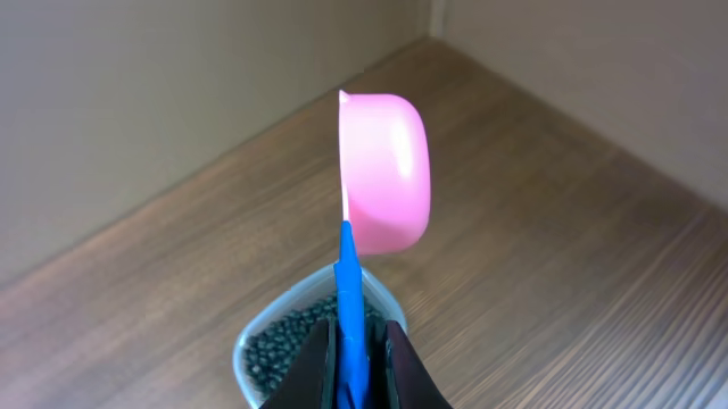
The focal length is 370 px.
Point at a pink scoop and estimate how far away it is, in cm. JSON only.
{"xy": [382, 141], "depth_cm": 13.2}
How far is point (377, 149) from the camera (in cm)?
13.1
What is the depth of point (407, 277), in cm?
44.8
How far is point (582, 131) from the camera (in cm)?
54.5
